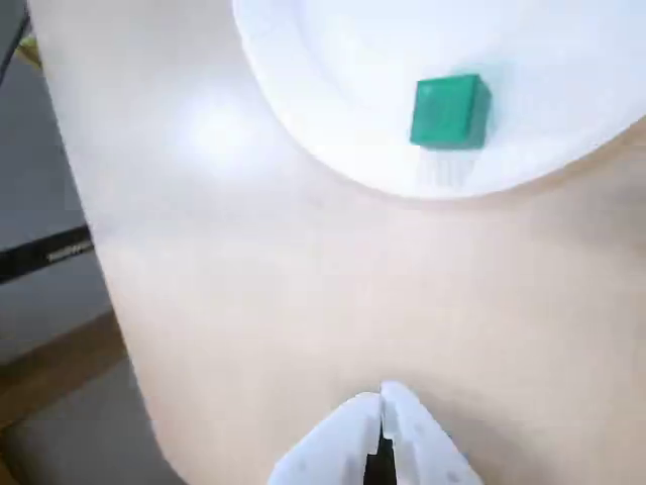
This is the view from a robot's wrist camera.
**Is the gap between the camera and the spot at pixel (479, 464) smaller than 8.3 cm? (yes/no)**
No

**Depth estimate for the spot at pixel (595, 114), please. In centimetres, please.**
Around 11.4 cm

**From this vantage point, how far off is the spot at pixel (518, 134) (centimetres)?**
Around 12.9 cm

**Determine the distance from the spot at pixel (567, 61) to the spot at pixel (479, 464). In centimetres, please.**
Around 20.1 cm

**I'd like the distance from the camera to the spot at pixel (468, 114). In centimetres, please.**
Around 12.2 cm

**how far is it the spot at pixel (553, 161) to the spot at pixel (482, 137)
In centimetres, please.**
Around 2.5 cm

